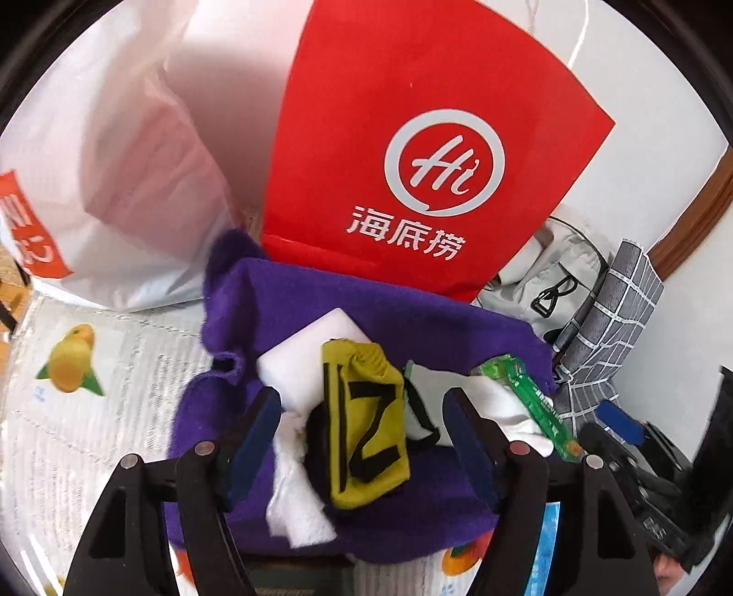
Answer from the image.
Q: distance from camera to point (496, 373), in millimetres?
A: about 241 millimetres
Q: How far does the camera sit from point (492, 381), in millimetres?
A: about 227 millimetres
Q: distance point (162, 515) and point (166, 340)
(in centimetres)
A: about 17.0 centimetres
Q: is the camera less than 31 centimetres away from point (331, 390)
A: yes
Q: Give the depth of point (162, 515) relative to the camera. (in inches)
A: about 2.2 inches
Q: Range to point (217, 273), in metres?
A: about 0.204 metres
